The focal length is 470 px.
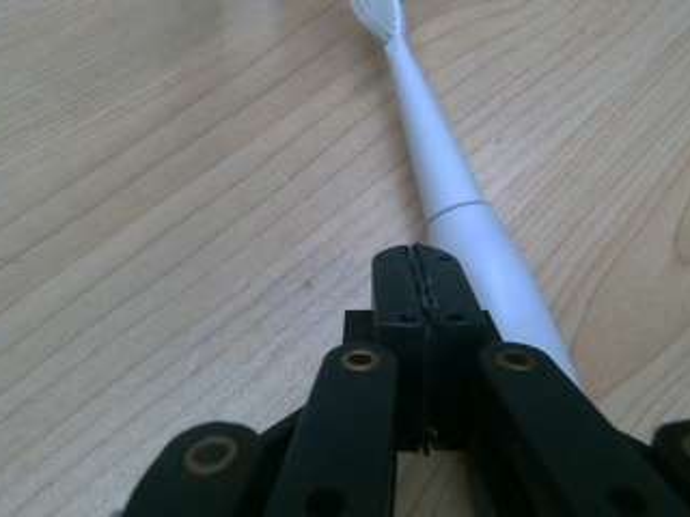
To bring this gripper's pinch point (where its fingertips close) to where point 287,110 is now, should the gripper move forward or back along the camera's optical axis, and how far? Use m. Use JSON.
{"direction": "forward", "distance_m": 0.028}

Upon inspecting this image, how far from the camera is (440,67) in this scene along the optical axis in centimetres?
14.6

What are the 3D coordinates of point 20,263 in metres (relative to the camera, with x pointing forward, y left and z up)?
(0.124, 0.084, -0.001)

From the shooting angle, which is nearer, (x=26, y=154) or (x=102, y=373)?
(x=102, y=373)

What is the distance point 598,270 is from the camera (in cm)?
12.3

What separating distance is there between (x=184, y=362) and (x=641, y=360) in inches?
4.50

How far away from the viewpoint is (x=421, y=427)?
0.080 m

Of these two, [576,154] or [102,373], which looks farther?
[576,154]

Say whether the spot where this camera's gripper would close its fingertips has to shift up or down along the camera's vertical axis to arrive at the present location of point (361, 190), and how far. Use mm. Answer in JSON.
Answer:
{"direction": "up", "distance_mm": 27}

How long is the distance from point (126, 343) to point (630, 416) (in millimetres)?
125

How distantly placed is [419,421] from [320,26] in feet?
0.418

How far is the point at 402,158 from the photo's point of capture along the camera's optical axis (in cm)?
13.5

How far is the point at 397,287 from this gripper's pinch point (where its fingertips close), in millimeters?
27

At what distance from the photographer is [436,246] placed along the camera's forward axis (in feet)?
0.332

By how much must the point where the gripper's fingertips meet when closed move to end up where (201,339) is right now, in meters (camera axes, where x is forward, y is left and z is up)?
(0.004, 0.049, -0.013)

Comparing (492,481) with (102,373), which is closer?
(492,481)

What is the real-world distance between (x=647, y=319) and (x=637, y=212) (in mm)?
31

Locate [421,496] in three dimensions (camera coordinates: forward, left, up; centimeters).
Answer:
(10.5, -1.7, -5.4)

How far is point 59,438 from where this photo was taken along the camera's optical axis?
110 millimetres

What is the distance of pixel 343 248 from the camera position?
126 millimetres

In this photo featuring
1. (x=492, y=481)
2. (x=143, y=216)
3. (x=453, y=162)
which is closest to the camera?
(x=492, y=481)

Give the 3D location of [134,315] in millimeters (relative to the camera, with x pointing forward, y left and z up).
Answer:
(120, 53, -14)

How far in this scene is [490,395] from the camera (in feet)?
0.218

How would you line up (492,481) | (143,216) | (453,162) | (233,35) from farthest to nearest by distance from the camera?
(233,35) → (143,216) → (453,162) → (492,481)

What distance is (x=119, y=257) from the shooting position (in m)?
0.125

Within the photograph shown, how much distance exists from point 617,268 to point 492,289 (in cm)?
5.5

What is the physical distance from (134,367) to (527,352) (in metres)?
0.091
